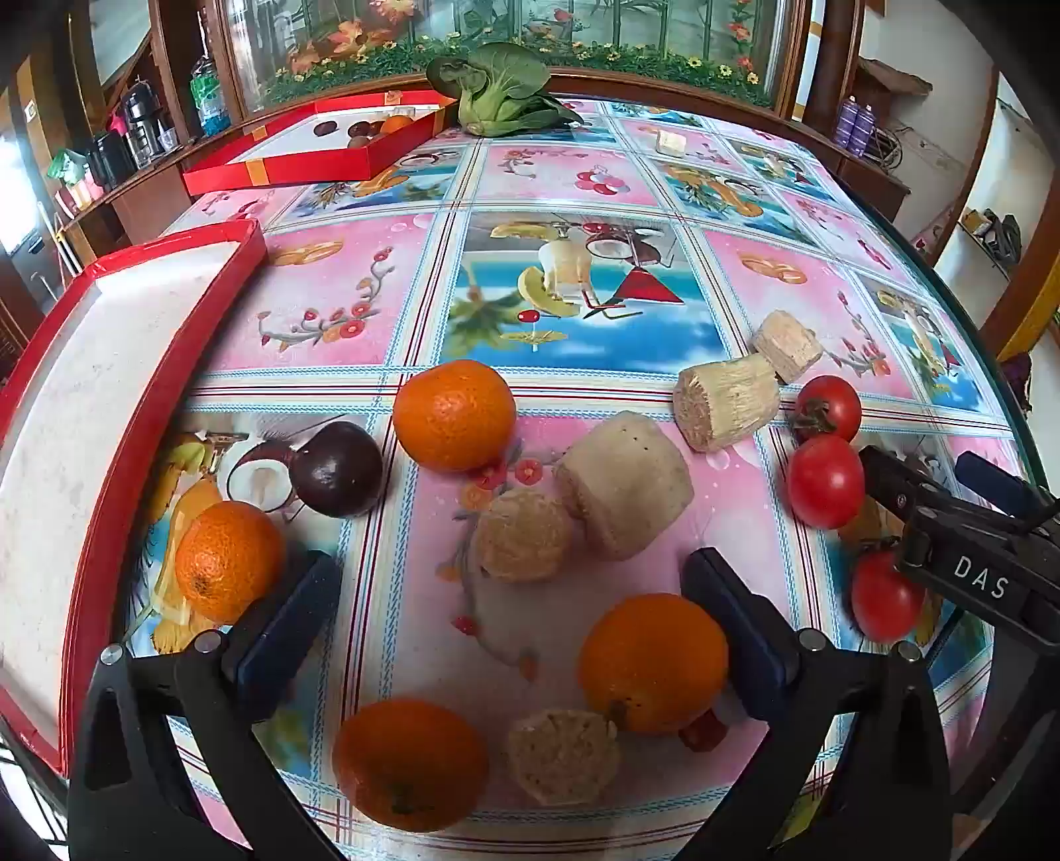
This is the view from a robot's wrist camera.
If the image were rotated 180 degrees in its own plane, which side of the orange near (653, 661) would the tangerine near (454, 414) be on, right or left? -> right
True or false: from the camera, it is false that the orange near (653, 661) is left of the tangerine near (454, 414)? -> true
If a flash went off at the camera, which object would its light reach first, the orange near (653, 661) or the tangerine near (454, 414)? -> the orange
